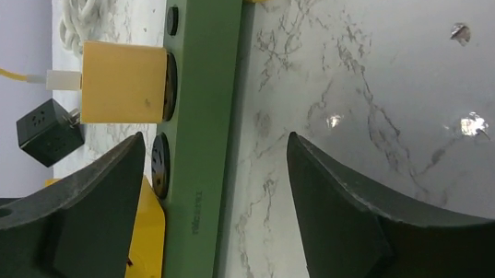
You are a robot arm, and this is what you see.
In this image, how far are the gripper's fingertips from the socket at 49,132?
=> roughly 38.6 cm
